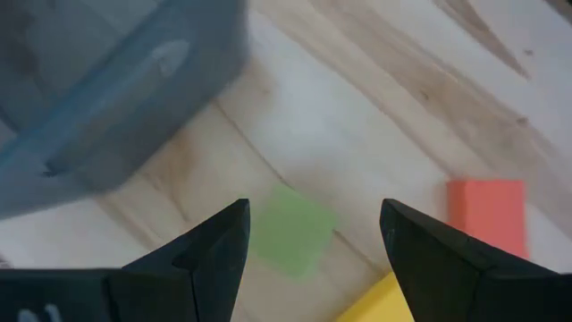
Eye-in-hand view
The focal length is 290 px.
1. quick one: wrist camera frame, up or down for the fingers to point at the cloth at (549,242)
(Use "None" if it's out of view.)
None
2. How far is it from the fingertips to the red block? (Use "None" if it's out of view.)
approx. 8.4 centimeters
3. Point to a small green block. (Use "None" if it's out of view.)
(291,231)
4. The yellow block is how far from the camera? (Use "None" if it's out of view.)
approx. 12.9 centimeters
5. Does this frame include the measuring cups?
nope
